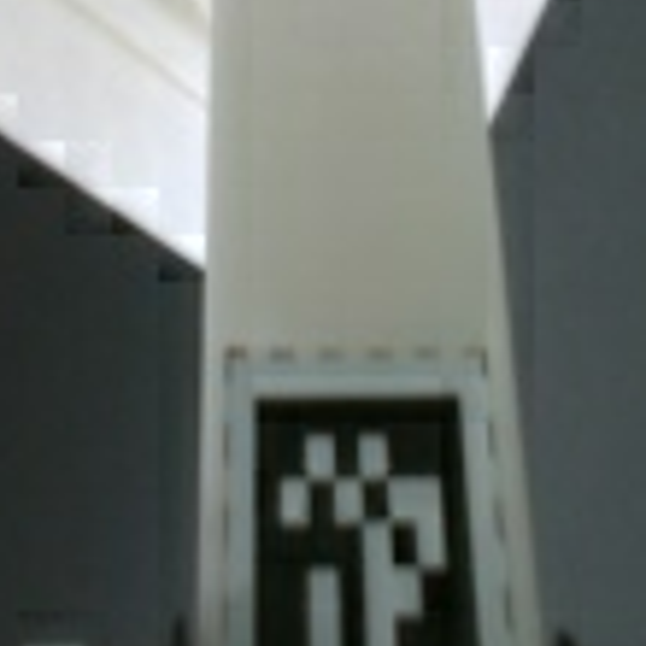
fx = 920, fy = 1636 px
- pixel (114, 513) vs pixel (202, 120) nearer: pixel (202, 120)
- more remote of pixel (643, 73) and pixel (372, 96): pixel (643, 73)
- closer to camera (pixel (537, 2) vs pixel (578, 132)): pixel (537, 2)
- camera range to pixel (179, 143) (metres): 0.173
